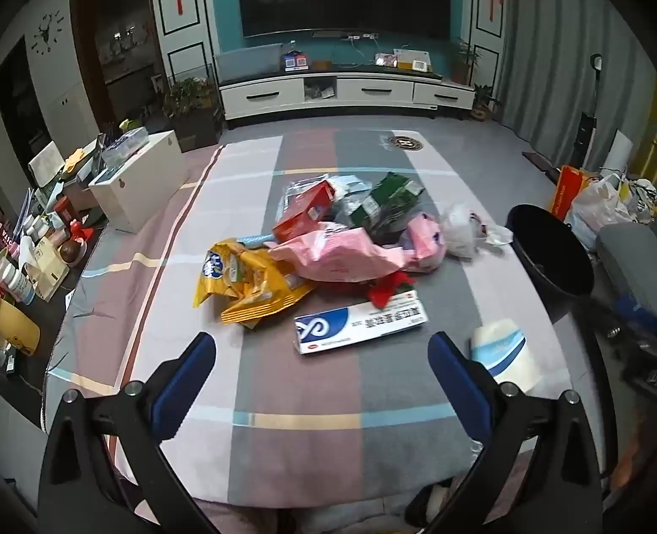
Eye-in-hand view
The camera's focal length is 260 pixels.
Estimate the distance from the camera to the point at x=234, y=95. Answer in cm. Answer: ~147.4 centimetres
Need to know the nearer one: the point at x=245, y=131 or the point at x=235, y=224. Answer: the point at x=235, y=224
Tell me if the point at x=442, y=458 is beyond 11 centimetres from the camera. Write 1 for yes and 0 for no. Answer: 1
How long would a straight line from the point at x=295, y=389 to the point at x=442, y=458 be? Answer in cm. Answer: ~16.3 centimetres
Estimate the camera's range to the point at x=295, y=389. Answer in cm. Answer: ~23.2 centimetres
